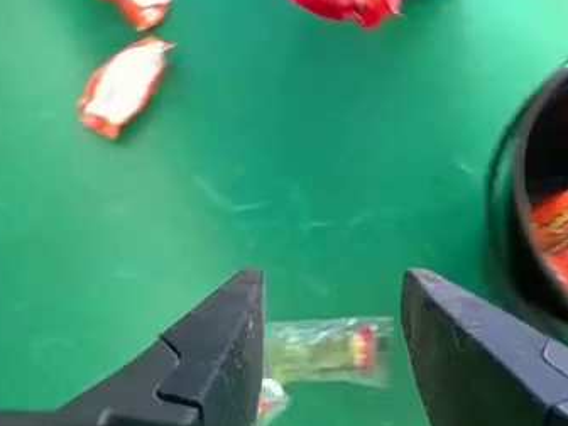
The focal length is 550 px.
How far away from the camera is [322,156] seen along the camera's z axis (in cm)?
36.4

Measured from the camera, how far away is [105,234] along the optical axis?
1.165 ft

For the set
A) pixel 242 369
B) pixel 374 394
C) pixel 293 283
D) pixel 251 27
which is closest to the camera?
pixel 242 369

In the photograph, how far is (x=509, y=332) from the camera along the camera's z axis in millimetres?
76

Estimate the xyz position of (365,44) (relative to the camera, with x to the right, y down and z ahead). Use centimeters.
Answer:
(5.9, -12.0, 39.1)

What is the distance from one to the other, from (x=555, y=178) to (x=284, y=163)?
16.7cm

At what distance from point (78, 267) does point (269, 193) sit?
0.129 m

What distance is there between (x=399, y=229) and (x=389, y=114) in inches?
3.22

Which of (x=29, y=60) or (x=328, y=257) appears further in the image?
(x=29, y=60)

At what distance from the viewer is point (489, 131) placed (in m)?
0.363

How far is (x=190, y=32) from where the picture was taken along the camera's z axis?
15.89 inches

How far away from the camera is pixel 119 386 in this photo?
0.064m

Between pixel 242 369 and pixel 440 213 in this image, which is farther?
pixel 440 213

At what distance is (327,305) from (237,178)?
0.332ft

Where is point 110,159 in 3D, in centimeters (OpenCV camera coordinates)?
(-11.6, -3.6, 37.3)

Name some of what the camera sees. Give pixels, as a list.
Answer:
- clear greenish candy (325, 354)

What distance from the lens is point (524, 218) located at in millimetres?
224

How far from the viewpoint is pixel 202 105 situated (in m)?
0.382
